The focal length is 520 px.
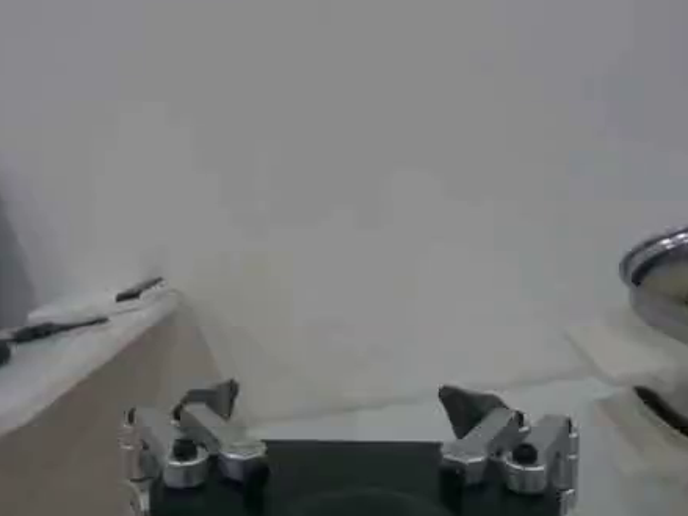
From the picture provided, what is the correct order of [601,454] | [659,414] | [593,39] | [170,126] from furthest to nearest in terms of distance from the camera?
[170,126]
[593,39]
[601,454]
[659,414]

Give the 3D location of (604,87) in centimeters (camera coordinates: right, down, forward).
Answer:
(30.6, -20.1, 62.6)

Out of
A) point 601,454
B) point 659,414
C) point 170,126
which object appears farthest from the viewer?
point 170,126

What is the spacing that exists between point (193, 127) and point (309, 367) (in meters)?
0.357

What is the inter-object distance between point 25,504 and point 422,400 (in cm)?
64.6

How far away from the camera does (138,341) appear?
28.52 inches

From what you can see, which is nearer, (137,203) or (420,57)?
(420,57)

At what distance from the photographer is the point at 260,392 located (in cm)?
71.8

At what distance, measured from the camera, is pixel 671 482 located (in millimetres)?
298

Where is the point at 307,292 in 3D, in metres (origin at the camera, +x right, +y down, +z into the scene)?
(-0.049, 0.047, 0.694)

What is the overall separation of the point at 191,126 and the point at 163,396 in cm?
38.3

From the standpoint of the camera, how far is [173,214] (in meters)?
0.697

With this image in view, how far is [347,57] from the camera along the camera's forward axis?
0.650 metres

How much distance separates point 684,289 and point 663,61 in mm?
342

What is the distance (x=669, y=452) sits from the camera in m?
0.299

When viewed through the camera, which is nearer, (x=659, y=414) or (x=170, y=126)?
(x=659, y=414)

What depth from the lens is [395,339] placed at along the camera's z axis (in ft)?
2.265

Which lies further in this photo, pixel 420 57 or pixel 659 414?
pixel 420 57

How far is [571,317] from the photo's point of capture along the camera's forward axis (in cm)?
66.5

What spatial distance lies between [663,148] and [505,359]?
31.5 cm

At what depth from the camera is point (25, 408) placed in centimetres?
39.3

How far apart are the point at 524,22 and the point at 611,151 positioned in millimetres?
185

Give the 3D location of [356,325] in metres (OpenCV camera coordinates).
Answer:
(0.016, 0.090, 0.693)
